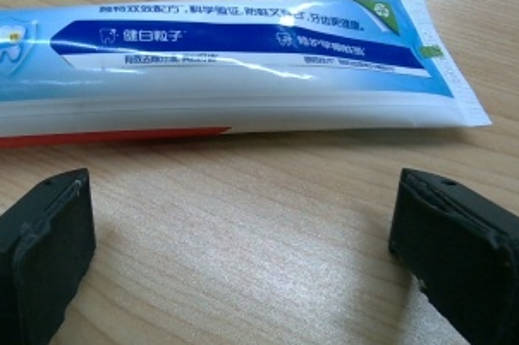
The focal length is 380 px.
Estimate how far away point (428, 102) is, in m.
0.112
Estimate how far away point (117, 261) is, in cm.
10.2
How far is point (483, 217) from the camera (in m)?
0.067
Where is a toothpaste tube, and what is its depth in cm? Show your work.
Position in the image: (141, 69)
Edges: (161, 3), (167, 135)
Apparent span = sqrt((167 - 161)^2 + (135 - 3)^2) = 132 px
Real span: about 3.7 cm
Distance from the camera = focal length * real span / apparent span = 380 * 3.7 / 132 = 10.7 cm
